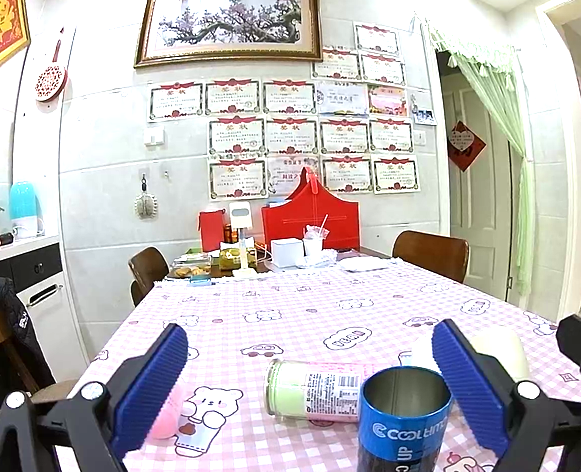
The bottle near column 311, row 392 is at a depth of 29.1 cm.
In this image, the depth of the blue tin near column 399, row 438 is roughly 16.1 cm.
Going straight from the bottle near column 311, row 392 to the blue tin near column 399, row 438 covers 14.2 cm.
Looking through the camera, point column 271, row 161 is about 147.8 cm away.
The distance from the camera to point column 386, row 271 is 93.9 cm.
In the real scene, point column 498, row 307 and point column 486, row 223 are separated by 198.3 cm, point to point.
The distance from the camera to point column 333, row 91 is 148.8 cm.
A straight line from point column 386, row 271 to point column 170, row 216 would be 101.9 cm long.
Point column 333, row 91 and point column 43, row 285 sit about 173.4 cm from each other.
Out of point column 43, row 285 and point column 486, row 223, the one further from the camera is point column 486, row 223.
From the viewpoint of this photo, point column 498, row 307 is 54.9 cm away.
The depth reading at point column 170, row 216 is 142.0 cm.
